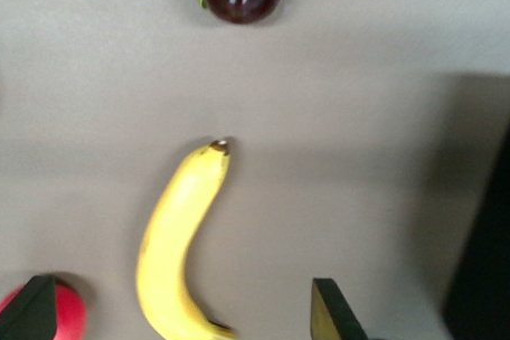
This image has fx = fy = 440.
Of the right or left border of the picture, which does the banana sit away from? Right.
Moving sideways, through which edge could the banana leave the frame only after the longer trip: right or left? Right.
